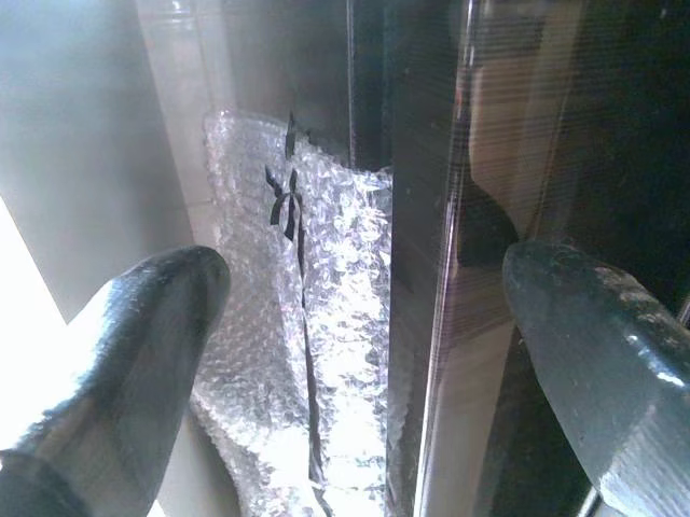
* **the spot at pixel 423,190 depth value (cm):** 9
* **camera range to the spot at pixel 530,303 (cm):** 8
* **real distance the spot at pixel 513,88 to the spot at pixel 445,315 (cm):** 5
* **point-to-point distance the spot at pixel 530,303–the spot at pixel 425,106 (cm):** 4
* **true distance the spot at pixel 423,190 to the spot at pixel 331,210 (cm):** 4
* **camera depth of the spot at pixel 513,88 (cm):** 8
